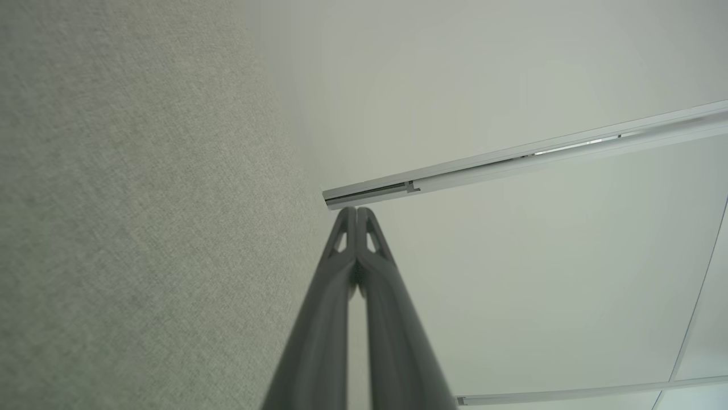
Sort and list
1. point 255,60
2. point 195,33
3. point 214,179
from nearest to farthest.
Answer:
1. point 214,179
2. point 195,33
3. point 255,60

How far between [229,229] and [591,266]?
98.0 cm

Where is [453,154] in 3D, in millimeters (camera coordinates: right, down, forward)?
(222, -98, 689)

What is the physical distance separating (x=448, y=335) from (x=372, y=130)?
0.781m

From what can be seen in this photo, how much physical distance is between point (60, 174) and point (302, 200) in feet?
0.807

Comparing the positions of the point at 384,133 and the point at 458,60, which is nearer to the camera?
the point at 458,60

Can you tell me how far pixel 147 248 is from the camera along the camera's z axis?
0.505ft

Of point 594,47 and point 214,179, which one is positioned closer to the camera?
point 214,179

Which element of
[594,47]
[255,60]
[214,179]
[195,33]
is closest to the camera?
[214,179]

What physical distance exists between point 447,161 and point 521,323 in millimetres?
653

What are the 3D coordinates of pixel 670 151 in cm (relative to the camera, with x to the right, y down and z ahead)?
(73.2, -9.9, 62.9)

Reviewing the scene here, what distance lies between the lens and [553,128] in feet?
2.093

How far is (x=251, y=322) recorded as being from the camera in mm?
217

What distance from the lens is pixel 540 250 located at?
79.1 centimetres

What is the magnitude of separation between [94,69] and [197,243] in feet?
0.382

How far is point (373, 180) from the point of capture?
0.743 meters

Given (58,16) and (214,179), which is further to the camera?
(214,179)

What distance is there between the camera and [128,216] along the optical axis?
14.9cm

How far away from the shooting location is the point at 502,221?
765 mm

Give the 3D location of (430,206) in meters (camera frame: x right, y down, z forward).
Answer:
(0.184, 0.036, 0.768)

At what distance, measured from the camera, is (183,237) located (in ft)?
0.585

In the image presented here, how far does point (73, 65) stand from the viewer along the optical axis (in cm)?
13.7

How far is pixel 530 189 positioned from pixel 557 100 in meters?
0.222
